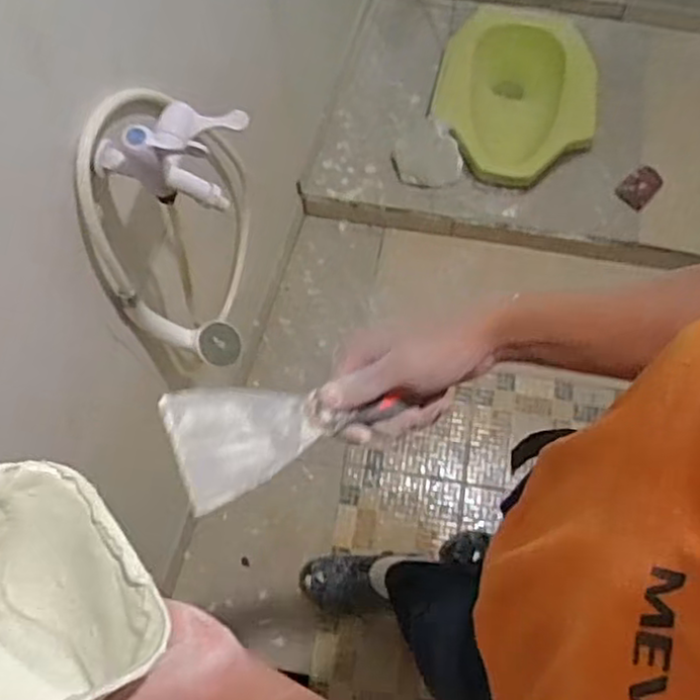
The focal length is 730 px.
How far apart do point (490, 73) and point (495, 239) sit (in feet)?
1.455

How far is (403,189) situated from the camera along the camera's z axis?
1.636 m

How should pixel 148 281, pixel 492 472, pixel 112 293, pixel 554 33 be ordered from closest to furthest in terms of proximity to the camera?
pixel 112 293 < pixel 148 281 < pixel 492 472 < pixel 554 33

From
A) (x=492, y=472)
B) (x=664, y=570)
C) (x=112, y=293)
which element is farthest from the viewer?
(x=492, y=472)

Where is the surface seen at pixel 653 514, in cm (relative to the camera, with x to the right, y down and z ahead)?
(13.0, 7.1, 31.1)

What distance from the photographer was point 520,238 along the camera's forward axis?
1694 mm

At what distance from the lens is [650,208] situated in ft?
5.448

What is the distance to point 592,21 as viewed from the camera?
1865 mm

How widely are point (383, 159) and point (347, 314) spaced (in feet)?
1.203

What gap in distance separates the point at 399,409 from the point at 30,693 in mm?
275

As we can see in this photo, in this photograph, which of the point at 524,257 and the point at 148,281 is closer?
the point at 148,281

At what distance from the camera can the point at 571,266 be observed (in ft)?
5.668

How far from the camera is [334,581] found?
4.577ft

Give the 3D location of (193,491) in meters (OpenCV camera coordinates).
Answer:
(-0.094, 0.085, 0.435)

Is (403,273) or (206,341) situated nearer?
(206,341)

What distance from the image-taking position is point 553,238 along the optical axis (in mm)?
1690

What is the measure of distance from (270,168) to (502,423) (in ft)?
2.481

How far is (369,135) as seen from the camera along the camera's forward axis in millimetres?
1681

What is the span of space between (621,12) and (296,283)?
1.120 metres

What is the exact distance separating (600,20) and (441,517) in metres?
1.319

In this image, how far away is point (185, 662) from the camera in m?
0.336

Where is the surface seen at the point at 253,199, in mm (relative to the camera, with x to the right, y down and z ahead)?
(-210, -327, 1579)

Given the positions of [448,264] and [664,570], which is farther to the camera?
[448,264]
